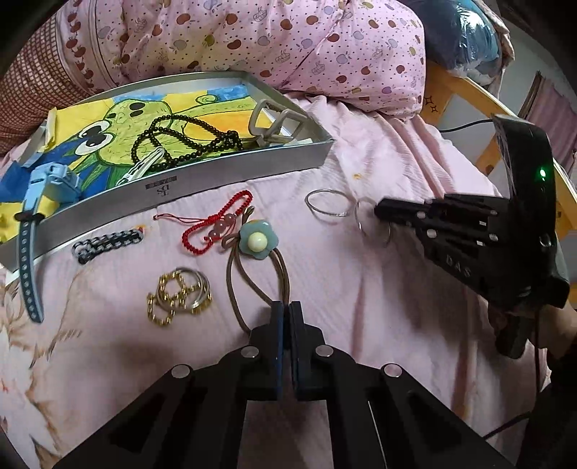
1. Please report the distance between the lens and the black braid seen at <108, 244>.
4.5 in
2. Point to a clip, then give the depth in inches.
<276, 123>, 6.4 in
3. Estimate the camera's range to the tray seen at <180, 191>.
5.9 in
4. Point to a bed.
<361, 289>
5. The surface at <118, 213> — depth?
5.0 in
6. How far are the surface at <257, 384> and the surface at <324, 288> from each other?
3.3 in
